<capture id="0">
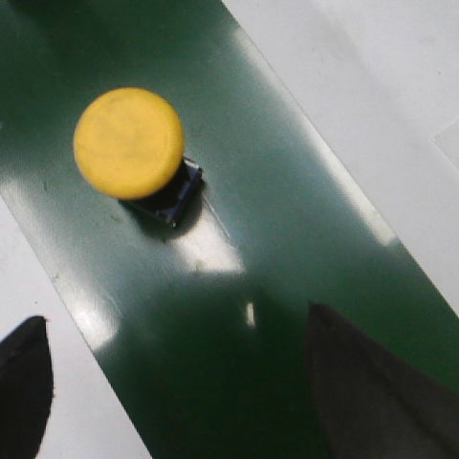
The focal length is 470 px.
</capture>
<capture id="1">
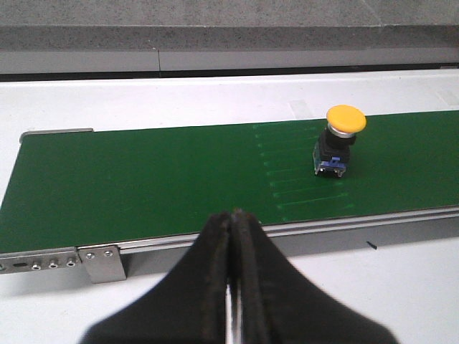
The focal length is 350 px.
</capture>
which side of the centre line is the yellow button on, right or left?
Right.
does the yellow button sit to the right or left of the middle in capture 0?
Left.
